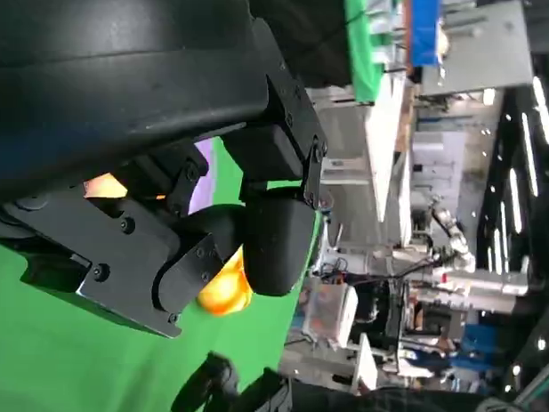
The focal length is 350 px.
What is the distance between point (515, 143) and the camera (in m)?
4.340

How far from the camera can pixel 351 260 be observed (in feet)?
9.730

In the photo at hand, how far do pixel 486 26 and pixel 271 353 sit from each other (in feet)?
5.341

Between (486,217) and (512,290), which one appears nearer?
(512,290)

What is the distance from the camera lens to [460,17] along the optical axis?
1555mm

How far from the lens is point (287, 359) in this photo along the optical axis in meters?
2.613

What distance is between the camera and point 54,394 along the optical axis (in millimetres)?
283

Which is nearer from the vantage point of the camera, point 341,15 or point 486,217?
point 341,15

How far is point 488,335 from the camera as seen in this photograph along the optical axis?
4.281m

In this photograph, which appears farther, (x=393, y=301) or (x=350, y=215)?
(x=393, y=301)

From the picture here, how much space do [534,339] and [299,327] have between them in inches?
135.82

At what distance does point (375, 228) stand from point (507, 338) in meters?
2.868

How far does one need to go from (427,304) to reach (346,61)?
119.56 inches

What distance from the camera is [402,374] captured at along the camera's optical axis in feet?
10.468

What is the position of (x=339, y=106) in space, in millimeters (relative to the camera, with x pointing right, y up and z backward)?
(219, 338, -1188)

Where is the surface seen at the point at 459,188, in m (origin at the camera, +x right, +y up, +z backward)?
(2.468, 0.238, -4.647)

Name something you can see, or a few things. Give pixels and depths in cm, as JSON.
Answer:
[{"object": "bread", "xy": [222, 292], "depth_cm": 44.5}]

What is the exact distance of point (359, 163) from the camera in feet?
4.967
